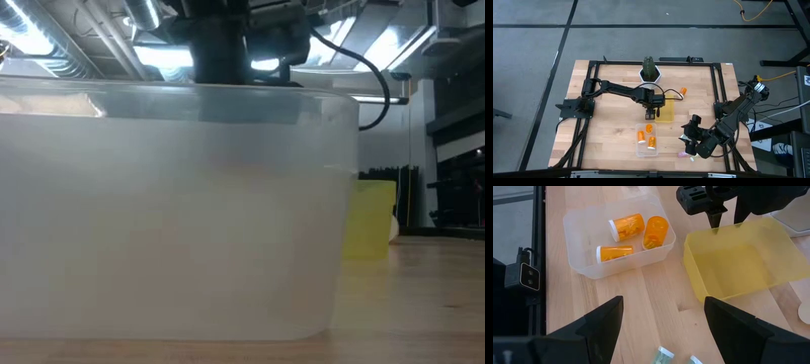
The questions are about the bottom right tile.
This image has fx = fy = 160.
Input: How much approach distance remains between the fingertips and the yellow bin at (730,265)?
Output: about 22.8 centimetres
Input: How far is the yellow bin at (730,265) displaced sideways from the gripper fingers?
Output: 16.1 centimetres right
